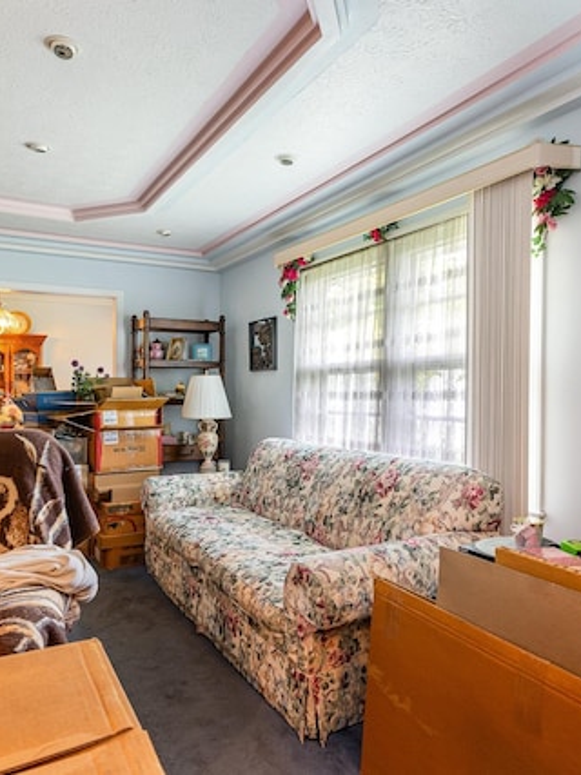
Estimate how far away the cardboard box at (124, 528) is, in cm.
375.8
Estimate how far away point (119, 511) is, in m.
3.738
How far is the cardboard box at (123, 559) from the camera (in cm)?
373.0
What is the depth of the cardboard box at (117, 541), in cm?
374.0
